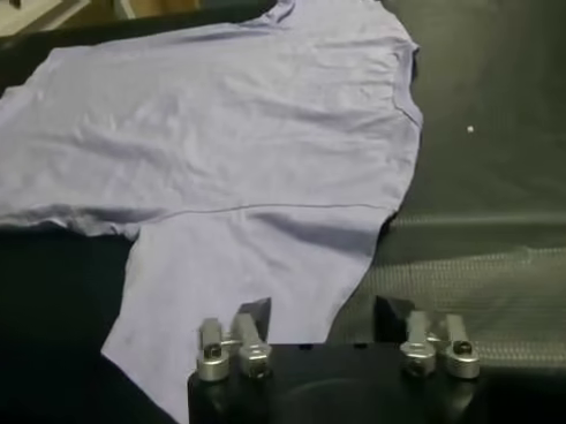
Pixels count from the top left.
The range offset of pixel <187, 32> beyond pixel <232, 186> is 21 cm.
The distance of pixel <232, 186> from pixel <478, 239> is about 19 cm.
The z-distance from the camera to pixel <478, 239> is 24 cm.
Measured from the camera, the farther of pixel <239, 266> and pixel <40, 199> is pixel <40, 199>.
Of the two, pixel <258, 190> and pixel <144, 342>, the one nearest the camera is pixel <144, 342>.
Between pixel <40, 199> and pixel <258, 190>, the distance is 21 cm.
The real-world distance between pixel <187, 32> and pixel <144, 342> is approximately 43 cm.
